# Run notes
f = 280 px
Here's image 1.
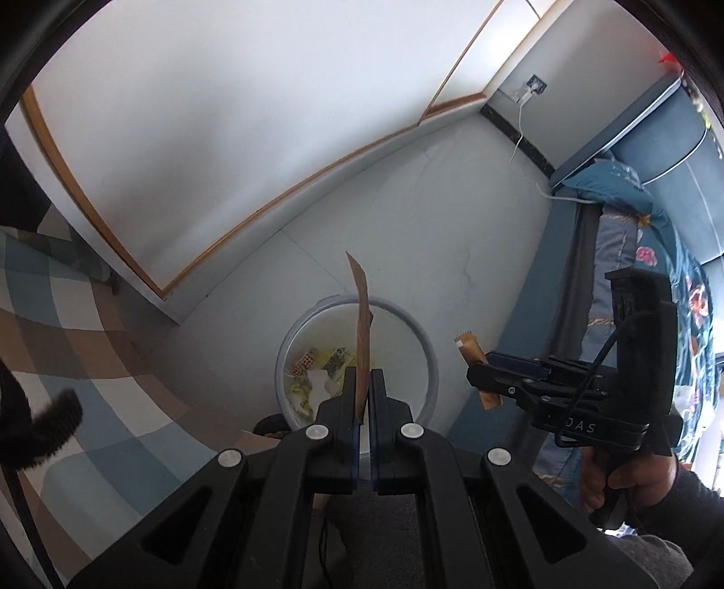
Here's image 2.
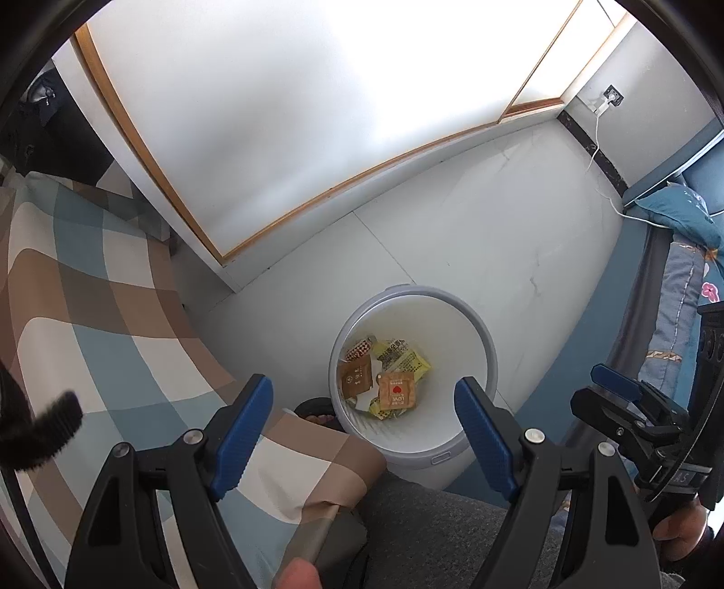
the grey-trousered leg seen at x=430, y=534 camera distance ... 0.142 m
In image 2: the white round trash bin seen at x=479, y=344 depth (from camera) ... 0.322 m
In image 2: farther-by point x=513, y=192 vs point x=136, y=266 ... 0.456 m
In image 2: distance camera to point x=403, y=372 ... 0.474 m
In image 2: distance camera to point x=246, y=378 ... 0.479 m
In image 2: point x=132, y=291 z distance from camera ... 0.193 m
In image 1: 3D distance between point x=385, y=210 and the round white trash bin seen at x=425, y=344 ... 0.448 m
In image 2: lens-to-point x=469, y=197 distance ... 0.636 m
